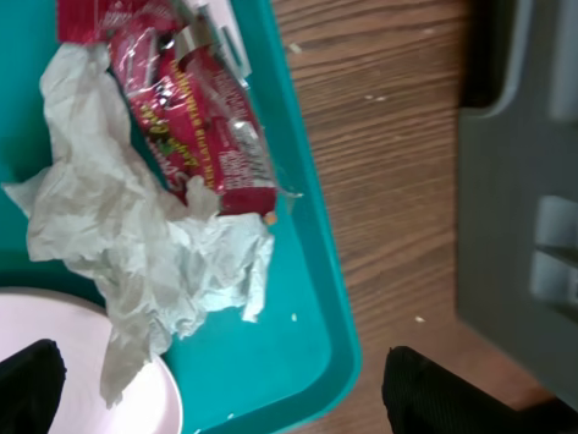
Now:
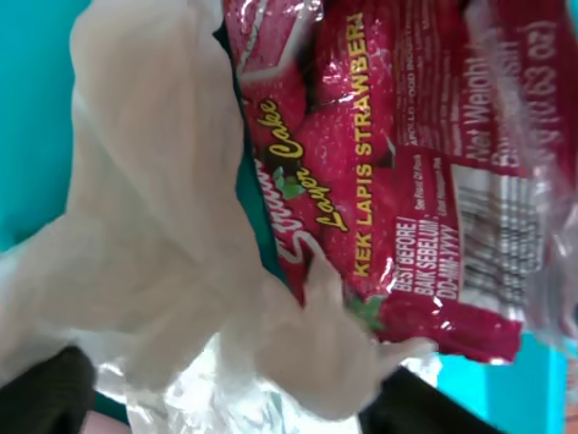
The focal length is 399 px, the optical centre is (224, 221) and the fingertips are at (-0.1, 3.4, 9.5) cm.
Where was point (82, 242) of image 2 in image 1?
[65, 175]
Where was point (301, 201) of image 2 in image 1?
[174, 155]
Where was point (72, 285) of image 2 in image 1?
[65, 195]
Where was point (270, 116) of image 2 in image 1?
[147, 112]
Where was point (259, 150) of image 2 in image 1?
[146, 131]
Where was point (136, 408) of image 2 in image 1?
[100, 276]
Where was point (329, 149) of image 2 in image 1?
[181, 125]
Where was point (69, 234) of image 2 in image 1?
[57, 172]
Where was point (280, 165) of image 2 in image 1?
[159, 137]
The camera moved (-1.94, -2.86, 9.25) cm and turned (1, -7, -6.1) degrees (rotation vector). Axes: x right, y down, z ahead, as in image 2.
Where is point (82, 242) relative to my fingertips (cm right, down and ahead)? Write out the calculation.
Match in image 1: (65, 175)
Lens distortion: small
With the camera's turn undone = (65, 175) rotated by (-1, 7, 6.1) degrees = (124, 170)
Parallax in y = 170 - 242 = -72 px
Pixels from centre = 170 - 221 = -51 px
Depth = (focal length * move down - pixels from centre * move ahead) / parallax = (399 * (-2.86) - (-51) * 9.25) / (-72) = (-1141.14 - (-471.75)) / (-72) = -669.39 / (-72) = 9.3 cm
Right of the camera = (x - centre x) * depth / focal length = (82 - 224) * 9.3 / 399 = -3.3 cm
Down from the camera = (y - centre y) * depth / focal length = (242 - 221) * 9.3 / 399 = 0.5 cm
Offset = (right, down, depth) - fingertips = (-3.3, 0.5, 9.3) - (-0.1, 3.4, 9.5) = (-3.2, -2.9, -0.2) cm
Between the fingers? no
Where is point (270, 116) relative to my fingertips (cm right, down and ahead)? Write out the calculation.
Match in image 1: (147, 112)
Lens distortion: small
With the camera's turn undone = (147, 112) rotated by (-1, 7, 6.1) degrees = (208, 116)
Parallax in x = 208 - 270 = -62 px
Pixels from centre = 208 - 224 = -16 px
Depth = (focal length * move right - pixels from centre * move ahead) / parallax = (399 * (-1.94) - (-16) * 9.25) / (-62) = (-774.06 - (-148)) / (-62) = -626.06 / (-62) = 10.1 cm
Right of the camera = (x - centre x) * depth / focal length = (270 - 224) * 10.1 / 399 = 1.2 cm
Down from the camera = (y - centre y) * depth / focal length = (116 - 221) * 10.1 / 399 = -2.7 cm
Offset = (right, down, depth) - fingertips = (1.2, -2.7, 10.1) - (-0.1, 3.4, 9.5) = (1.3, -6.1, 0.6) cm
Between the fingers? no
